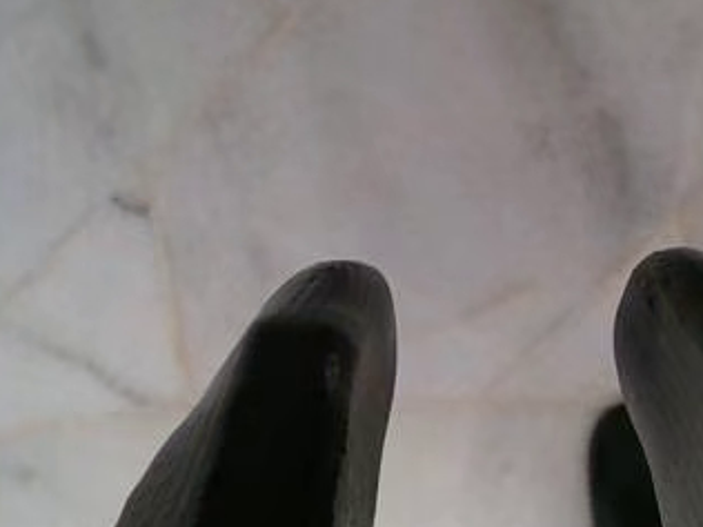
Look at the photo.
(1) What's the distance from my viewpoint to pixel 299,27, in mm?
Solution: 707 millimetres.
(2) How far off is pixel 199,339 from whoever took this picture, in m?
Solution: 0.704 metres.
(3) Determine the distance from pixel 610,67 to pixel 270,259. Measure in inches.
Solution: 11.6 inches.
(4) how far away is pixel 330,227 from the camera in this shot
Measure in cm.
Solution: 69.2 centimetres.
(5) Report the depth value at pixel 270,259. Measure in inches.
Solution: 27.5 inches.
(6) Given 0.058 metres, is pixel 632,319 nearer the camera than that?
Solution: Nope.
